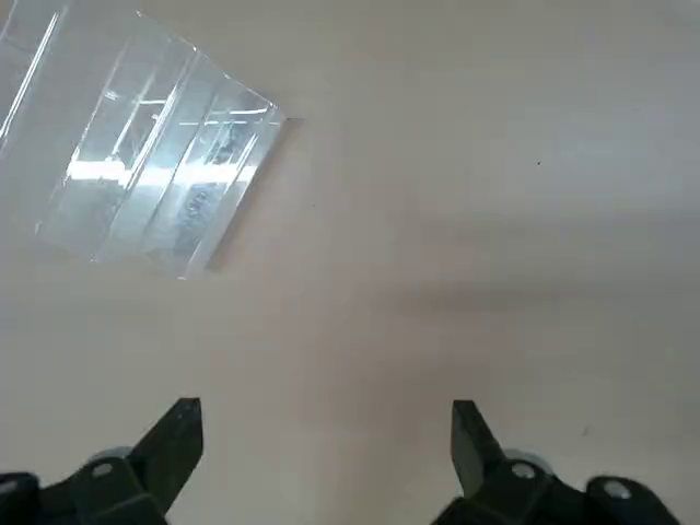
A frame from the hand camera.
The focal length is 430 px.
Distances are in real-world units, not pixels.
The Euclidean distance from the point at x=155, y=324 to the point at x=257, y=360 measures 15.2 cm.
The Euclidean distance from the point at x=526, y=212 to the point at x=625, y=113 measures 17.6 cm.
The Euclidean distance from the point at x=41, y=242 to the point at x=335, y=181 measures 41.3 cm.
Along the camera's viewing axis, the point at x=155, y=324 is 59.6 cm out.
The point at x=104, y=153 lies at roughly 54.4 cm from the camera.
